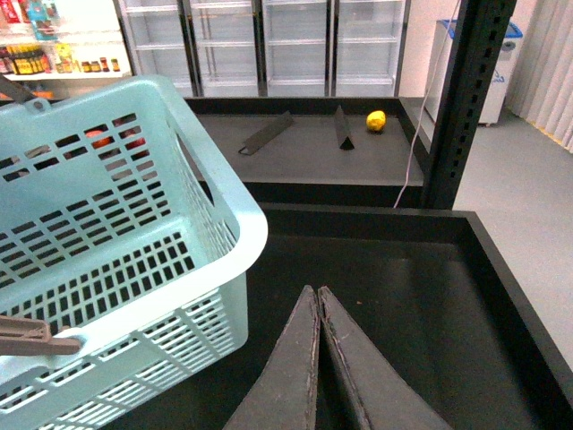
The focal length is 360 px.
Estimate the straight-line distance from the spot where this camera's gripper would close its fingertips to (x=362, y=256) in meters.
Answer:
0.665

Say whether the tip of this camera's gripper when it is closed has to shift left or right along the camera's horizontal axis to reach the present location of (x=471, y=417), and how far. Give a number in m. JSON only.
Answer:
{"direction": "right", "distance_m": 0.234}

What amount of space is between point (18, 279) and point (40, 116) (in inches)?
8.25

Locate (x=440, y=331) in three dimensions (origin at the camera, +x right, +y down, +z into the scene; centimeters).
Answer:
(25.4, 18.4, 58.4)

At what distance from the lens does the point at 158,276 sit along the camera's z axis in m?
0.445

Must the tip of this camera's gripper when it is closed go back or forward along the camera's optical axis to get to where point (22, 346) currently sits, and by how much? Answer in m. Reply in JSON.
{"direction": "forward", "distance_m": 0.063}

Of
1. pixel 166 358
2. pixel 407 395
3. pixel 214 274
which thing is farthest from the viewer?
pixel 166 358

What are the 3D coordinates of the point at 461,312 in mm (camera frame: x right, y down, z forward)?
(304, 162, 617)

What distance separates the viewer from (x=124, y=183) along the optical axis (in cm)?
42.3

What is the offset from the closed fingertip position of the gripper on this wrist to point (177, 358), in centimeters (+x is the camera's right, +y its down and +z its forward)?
(-9.8, 9.3, 19.4)

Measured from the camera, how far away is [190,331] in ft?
0.882

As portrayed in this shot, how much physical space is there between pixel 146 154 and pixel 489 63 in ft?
1.892

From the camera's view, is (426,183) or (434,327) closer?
(434,327)

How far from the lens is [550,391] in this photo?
436 millimetres

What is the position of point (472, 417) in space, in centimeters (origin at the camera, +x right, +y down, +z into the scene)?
(24.4, 26.0, 46.4)

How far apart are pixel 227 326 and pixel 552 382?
0.413 metres

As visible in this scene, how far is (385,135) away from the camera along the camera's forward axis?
1288 millimetres

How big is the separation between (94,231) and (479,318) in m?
0.613

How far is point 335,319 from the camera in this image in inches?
3.26

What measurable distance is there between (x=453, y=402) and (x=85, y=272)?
1.698 feet

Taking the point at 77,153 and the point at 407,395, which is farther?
the point at 77,153

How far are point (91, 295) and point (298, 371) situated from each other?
1.446ft

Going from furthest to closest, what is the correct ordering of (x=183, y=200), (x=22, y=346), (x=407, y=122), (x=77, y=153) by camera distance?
1. (x=407, y=122)
2. (x=183, y=200)
3. (x=77, y=153)
4. (x=22, y=346)

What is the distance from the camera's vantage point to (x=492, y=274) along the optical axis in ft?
1.963

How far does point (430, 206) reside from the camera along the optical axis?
2.610ft

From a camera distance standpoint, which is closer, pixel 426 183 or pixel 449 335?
pixel 449 335

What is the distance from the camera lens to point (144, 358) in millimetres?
261
